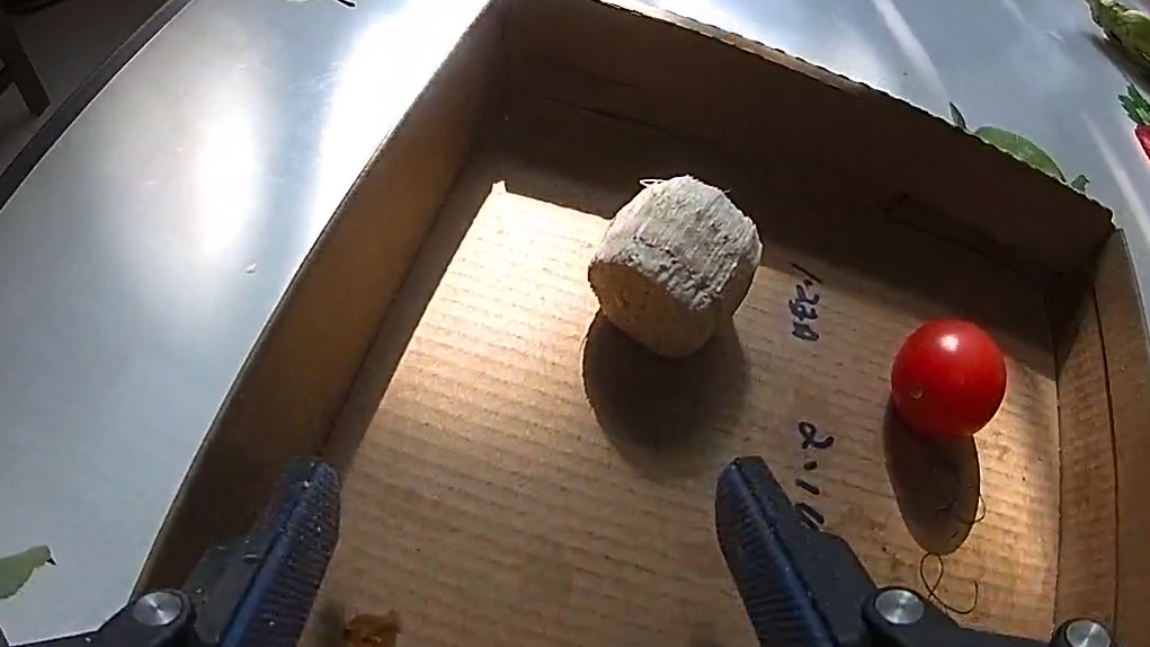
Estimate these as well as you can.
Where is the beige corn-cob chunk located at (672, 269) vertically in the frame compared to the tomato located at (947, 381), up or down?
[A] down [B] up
B
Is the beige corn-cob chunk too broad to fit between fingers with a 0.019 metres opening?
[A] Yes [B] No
A
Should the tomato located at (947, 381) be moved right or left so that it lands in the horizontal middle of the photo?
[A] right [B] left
B
